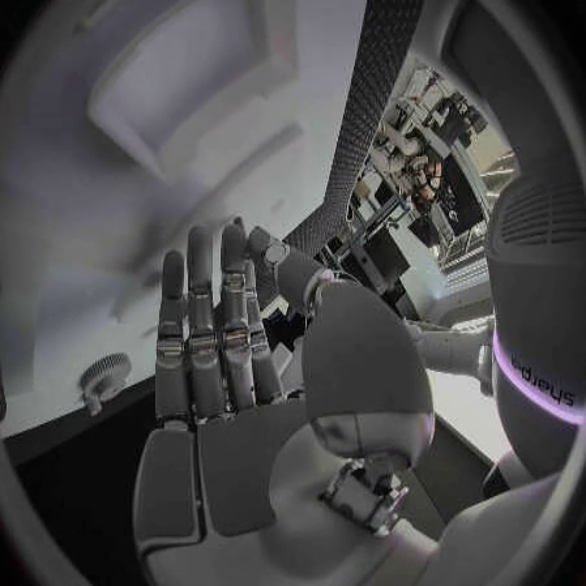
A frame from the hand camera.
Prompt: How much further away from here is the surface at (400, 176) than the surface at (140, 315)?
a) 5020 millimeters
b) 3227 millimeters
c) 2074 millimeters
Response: c) 2074 millimeters

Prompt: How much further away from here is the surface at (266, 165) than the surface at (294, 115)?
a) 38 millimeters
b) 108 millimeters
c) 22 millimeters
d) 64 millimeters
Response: c) 22 millimeters

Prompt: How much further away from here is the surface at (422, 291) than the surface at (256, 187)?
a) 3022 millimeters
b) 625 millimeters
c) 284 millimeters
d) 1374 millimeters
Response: a) 3022 millimeters

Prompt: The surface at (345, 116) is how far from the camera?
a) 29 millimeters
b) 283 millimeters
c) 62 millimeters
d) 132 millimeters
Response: d) 132 millimeters

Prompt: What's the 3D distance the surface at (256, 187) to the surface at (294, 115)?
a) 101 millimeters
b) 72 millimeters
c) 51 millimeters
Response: c) 51 millimeters

